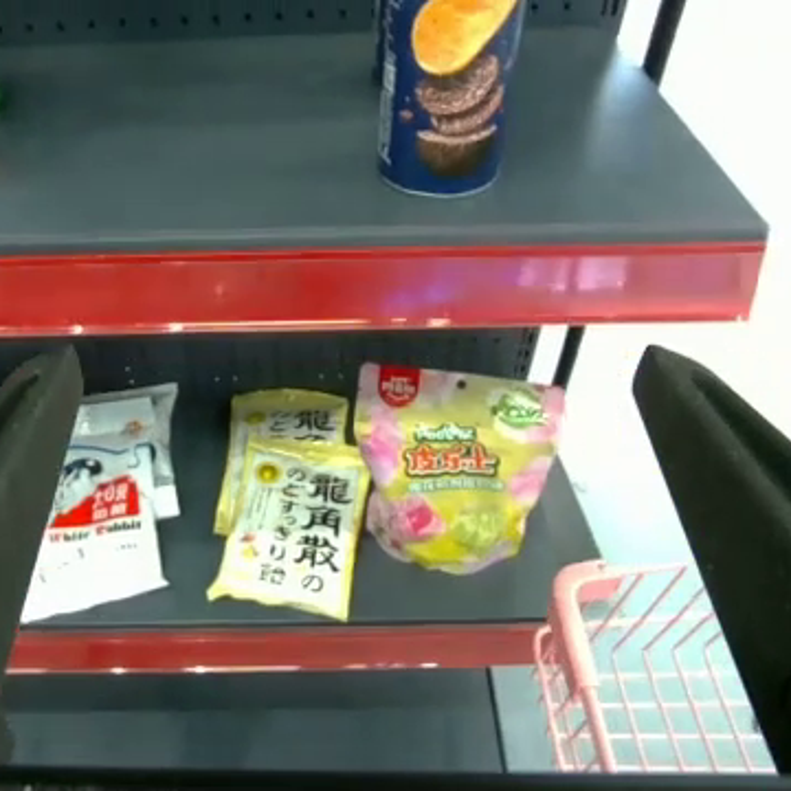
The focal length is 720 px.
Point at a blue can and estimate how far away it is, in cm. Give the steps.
Position in the image: (444, 88)
Edges: (382, 97), (505, 99)
Span in pixels = sqrt((505 - 382)^2 + (99 - 97)^2) = 123 px
Physical span: about 6.1 cm
Depth = focal length * physical span / span in pixels = 720 * 6.1 / 123 = 35.7 cm
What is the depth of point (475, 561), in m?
0.69
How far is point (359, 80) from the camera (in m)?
0.51
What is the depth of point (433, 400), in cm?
61.9
